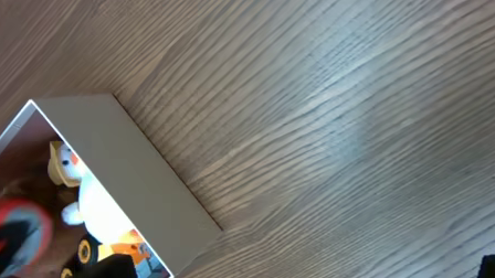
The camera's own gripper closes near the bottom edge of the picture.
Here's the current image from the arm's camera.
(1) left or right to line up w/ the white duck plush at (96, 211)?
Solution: Left
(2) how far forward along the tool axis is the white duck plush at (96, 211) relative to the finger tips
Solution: 7.8 in
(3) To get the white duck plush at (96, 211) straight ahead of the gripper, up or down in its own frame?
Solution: Down
